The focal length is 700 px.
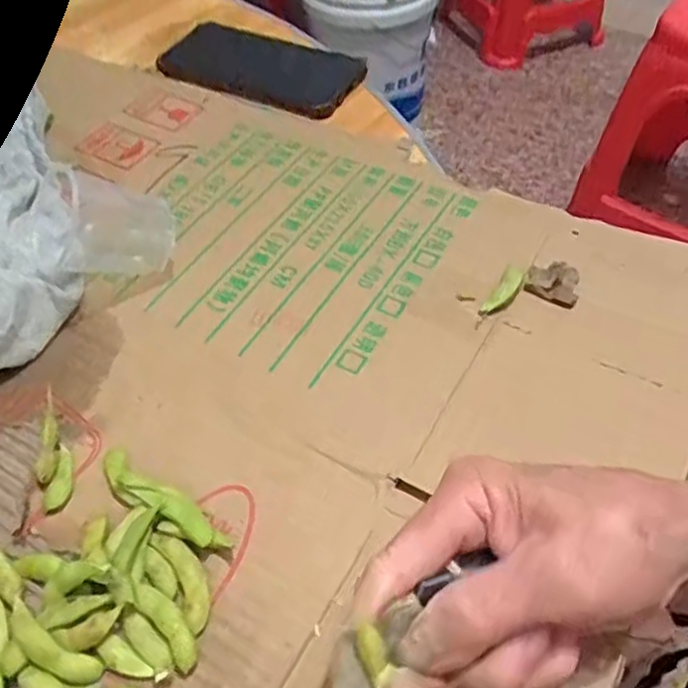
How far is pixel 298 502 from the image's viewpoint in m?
0.340

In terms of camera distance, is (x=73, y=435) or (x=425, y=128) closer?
(x=73, y=435)

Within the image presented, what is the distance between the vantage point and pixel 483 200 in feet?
1.513

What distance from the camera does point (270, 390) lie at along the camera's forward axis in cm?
37.9

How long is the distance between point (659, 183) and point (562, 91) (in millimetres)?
319

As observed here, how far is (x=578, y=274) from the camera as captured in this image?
420mm

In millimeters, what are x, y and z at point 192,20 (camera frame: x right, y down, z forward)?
(-134, -287, 623)

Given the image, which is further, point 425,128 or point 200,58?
point 425,128

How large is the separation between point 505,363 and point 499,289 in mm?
47

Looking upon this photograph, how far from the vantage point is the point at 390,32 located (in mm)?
1398

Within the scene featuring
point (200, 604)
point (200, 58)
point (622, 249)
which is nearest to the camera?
point (200, 604)

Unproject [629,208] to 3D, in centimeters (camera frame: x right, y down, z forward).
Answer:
(51.4, -24.4, 126.8)

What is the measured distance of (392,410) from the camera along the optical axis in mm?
368

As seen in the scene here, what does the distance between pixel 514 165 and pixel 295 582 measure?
1441mm

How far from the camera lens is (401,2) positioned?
4.421ft

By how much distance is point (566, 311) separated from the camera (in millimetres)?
404

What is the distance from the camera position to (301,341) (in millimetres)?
401

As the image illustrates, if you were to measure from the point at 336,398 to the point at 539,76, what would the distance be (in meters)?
1.555

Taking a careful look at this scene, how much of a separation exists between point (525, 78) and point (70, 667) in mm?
1697

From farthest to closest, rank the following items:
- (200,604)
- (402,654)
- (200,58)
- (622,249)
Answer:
(200,58) > (622,249) > (200,604) > (402,654)

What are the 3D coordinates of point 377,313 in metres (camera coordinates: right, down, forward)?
(0.019, -0.017, 0.404)

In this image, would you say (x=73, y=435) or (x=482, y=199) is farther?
(x=482, y=199)

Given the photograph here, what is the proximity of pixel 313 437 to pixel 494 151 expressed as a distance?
4.574 ft
